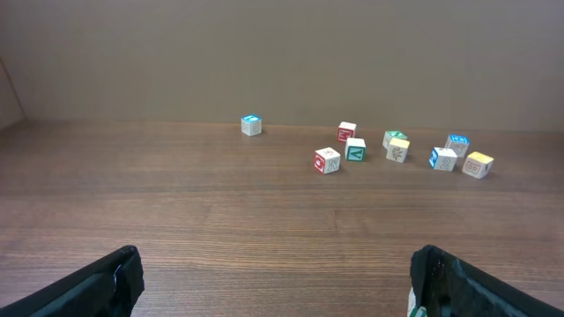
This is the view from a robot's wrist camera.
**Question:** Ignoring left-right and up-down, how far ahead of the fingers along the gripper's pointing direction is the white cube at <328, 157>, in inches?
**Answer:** ~13.2 in

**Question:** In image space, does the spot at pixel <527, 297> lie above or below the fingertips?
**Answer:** below

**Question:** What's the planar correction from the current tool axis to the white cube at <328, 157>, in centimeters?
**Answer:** right by 7.0 cm; down by 12.3 cm

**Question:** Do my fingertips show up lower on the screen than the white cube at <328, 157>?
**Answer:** yes

